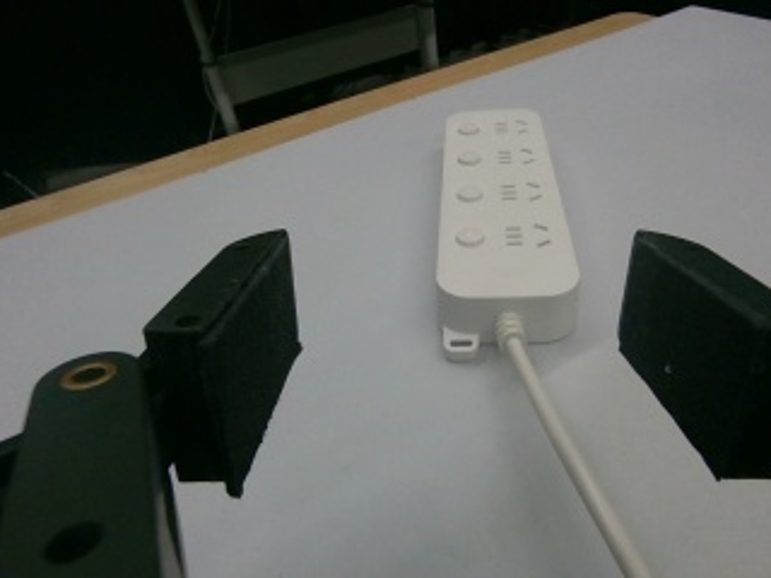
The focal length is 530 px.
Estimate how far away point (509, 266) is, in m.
0.255
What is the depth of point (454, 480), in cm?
20.6
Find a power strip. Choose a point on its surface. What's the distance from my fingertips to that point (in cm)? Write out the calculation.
Where the fingertips would meet: at (447, 266), depth ≈ 10.8 cm
Power strip: at (507, 258), depth ≈ 25.9 cm
Ahead = object depth - fingertip depth = 25.9 - 10.8 = 15.1 cm
Right of the fingertips ≈ 3.6 cm
Down from the fingertips ≈ -1.0 cm
Distance = √(ahead² + right² + down²) = √(15.1² + 3.6² + (-1.0)²) = 15.6 cm
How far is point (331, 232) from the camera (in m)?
0.343
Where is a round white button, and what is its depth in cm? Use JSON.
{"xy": [468, 193], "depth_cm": 30.4}
